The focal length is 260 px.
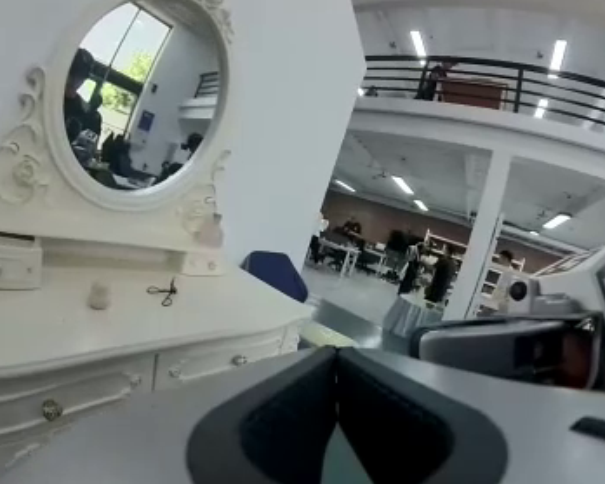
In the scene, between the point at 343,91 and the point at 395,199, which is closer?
the point at 343,91

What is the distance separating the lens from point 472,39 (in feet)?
10.63

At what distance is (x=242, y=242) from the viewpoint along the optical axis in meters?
1.11

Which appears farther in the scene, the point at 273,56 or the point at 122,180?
the point at 273,56

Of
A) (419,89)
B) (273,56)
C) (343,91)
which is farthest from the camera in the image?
(419,89)

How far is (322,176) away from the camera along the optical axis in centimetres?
143.3

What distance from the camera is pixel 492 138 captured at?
2.44 meters

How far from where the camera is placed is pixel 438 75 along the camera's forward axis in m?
3.10

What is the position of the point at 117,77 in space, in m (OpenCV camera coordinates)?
(-0.503, -0.424, 0.554)

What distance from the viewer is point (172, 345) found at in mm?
467

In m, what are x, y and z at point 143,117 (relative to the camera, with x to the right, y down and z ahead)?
(-0.466, -0.350, 0.659)

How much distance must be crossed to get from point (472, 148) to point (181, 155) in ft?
10.35

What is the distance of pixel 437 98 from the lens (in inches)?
122.72

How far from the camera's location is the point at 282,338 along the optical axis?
0.76 metres

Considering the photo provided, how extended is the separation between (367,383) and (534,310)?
17.3cm

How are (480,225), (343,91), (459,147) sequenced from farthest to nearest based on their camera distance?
1. (459,147)
2. (480,225)
3. (343,91)

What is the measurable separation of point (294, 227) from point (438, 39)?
4.82 m

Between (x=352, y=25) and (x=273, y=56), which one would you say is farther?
(x=352, y=25)

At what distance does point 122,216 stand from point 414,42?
543.2 centimetres

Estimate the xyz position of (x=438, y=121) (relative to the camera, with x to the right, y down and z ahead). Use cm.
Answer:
(170.7, -152.2, 284.1)

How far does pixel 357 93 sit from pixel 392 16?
3.90m

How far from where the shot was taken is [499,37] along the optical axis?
294.2cm

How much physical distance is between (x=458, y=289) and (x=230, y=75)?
9.398 ft
